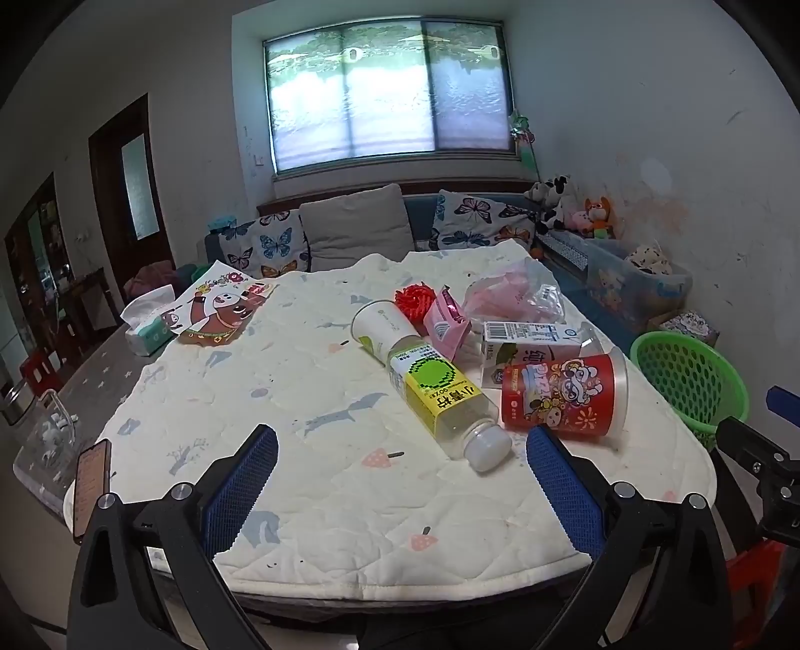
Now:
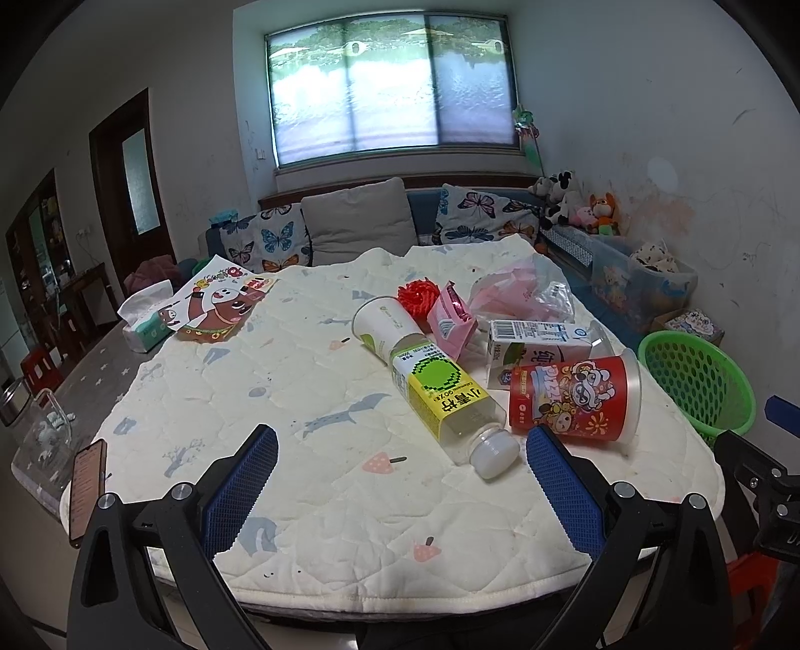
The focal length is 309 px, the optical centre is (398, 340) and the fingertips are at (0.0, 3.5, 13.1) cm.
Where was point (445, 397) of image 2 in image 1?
[440, 394]
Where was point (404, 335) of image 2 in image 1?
[401, 337]
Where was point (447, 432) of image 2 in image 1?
[442, 428]
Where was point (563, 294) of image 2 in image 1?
[553, 296]
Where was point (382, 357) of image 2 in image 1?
[380, 358]
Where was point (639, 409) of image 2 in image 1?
[626, 404]
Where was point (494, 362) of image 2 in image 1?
[487, 361]
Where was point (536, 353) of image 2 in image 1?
[527, 352]
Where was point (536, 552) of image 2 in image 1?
[529, 542]
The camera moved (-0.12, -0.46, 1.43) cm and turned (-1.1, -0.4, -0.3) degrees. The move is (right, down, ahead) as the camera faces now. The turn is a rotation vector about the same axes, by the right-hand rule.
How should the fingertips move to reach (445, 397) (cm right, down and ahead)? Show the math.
Same point in image 1: (440, 394)
Lens distortion: small
Without the rotation = (440, 394) rotated by (1.1, 0.4, 0.3) degrees = (442, 388)
Disparity in y = 388 - 397 = -9 px, too small to triangulate
Estimated depth ≈ 25.7 cm
Right of the camera = (x - centre x) · depth / focal length = (445 - 398) · 25.7 / 309 = 3.9 cm
Down from the camera = (y - centre y) · depth / focal length = (397 - 340) · 25.7 / 309 = 4.7 cm
From the fingertips = (right, down, depth) - fingertips = (3.9, 4.7, 25.7) - (0.0, 3.5, 13.1) = (3.9, 1.2, 12.6) cm
Between the fingers? no
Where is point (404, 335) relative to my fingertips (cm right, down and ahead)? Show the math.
Same point in image 1: (401, 337)
Lens distortion: small
Without the rotation = (401, 337) rotated by (1.1, 0.4, 0.3) degrees = (403, 331)
Disparity in y = 331 - 335 = -4 px, too small to triangulate
Estimated depth ≈ 33.1 cm
Right of the camera = (x - centre x) · depth / focal length = (404 - 398) · 33.1 / 309 = 0.6 cm
Down from the camera = (y - centre y) · depth / focal length = (335 - 340) · 33.1 / 309 = -0.5 cm
From the fingertips = (right, down, depth) - fingertips = (0.6, -0.5, 33.1) - (0.0, 3.5, 13.1) = (0.6, -4.0, 20.0) cm
Between the fingers? no
